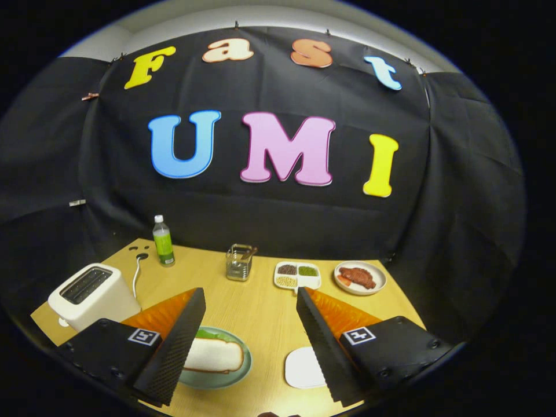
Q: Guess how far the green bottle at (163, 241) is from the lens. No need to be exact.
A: ~567 mm.
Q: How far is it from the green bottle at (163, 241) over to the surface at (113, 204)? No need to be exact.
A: ~518 mm.
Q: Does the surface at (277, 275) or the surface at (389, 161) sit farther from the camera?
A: The surface at (389, 161).
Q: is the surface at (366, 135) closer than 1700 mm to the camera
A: Yep.
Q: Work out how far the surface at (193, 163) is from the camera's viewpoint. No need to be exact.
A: ~696 mm.
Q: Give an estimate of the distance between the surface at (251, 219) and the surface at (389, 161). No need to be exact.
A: ~690 mm.
